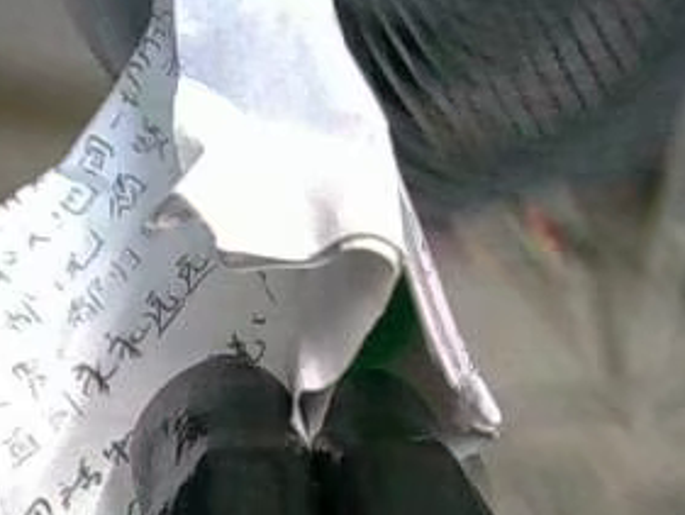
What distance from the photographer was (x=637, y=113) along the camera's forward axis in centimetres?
38.6

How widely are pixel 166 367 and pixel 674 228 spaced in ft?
3.166

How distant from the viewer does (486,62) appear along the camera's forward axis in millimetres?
392

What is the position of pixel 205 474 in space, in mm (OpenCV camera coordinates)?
(-10, 15, 69)

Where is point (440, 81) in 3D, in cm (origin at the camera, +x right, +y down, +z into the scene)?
(3.6, -6.6, 39.6)

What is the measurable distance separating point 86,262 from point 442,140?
0.288 m

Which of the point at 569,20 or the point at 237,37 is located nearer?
the point at 237,37

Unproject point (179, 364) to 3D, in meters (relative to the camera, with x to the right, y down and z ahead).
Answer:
(-0.021, 0.014, 0.123)

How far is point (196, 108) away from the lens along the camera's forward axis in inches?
4.17

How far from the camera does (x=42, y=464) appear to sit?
0.373ft

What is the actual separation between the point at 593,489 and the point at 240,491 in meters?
0.977

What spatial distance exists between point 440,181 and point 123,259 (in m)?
0.287

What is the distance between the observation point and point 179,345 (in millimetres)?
123

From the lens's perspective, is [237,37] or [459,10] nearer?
[237,37]

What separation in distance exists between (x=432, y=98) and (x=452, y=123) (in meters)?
0.013

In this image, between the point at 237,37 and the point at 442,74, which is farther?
the point at 442,74

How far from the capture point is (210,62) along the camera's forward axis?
10.7 centimetres

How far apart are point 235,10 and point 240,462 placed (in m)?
0.055

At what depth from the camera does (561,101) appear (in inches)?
15.57

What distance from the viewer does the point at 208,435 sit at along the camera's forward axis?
0.076 m

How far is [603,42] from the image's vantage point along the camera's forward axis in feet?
1.268
